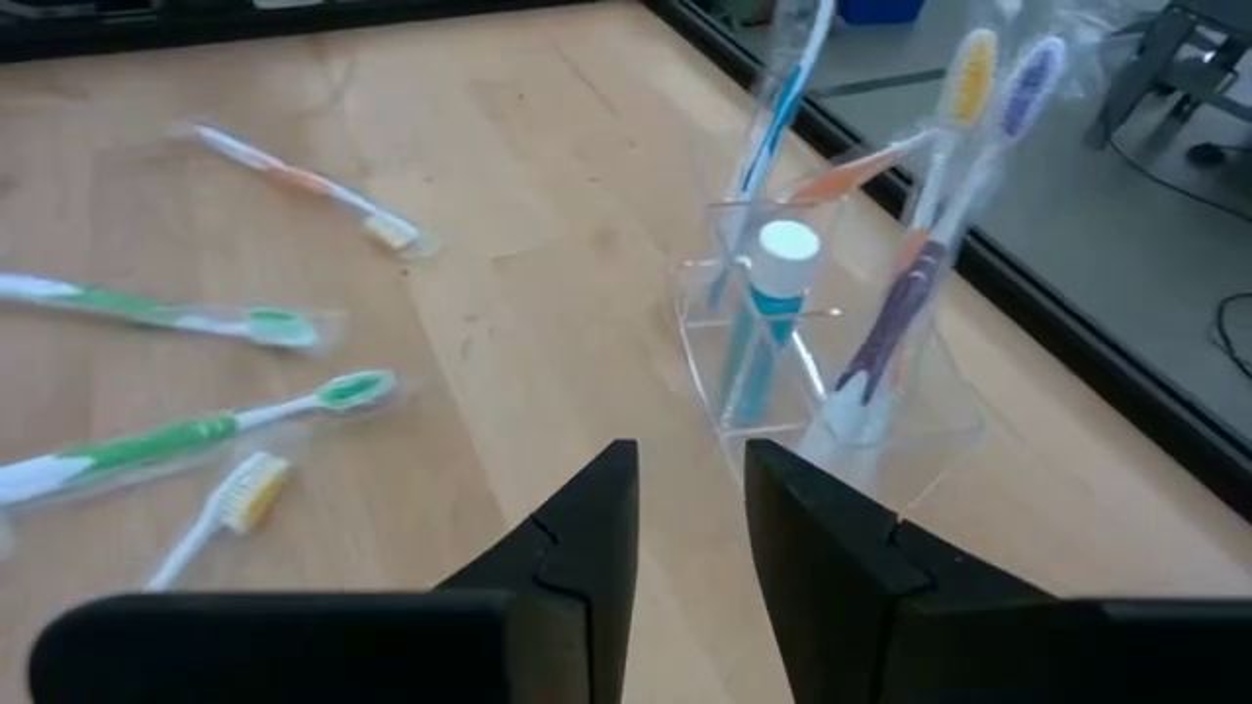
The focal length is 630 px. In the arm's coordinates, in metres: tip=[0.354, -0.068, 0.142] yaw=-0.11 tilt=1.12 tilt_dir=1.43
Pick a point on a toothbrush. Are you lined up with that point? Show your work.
Toothbrush: at (45, 476)
Where the gripper would land if lowered vertically: (638, 700)
Error right in the image ≈ -0.227 m
Error up in the image ≈ 0.069 m
Image right, in the arm's axes = (cos(yaw), sin(yaw)) = (cos(-0.11), sin(-0.11)) = (0.994, -0.110)
Image up, in the arm's axes = (-sin(yaw), cos(yaw)) = (0.110, 0.994)
Move = error right × image right + error up × image up = -0.227 × (0.994, -0.110) + 0.069 × (0.110, 0.994) = (-0.218, 0.094) m
Goal = tip + move = (0.354, -0.068) + (-0.218, 0.094) = (0.136, 0.026) m
Length of the move = √((-0.218)² + 0.094²) = 0.237 m
Lined up (within 0.02 m)? 0.237 ≥ 0.02, so no
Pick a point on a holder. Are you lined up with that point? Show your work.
Holder: at (746, 345)
Where the gripper would land if lowered vertically: (638, 700)
Error right in the image ≈ 0.041 m
Error up in the image ≈ 0.114 m
Image right, in the arm's axes = (cos(yaw), sin(yaw)) = (cos(-0.11), sin(-0.11)) = (0.994, -0.110)
Image up, in the arm's axes = (-sin(yaw), cos(yaw)) = (0.110, 0.994)
Move = error right × image right + error up × image up = 0.041 × (0.994, -0.110) + 0.114 × (0.110, 0.994) = (0.053, 0.109) m
Goal = tip + move = (0.354, -0.068) + (0.053, 0.109) = (0.407, 0.041) m
Length of the move = √(0.053² + 0.109²) = 0.121 m
Lined up (within 0.02 m)? 0.121 ≥ 0.02, so no
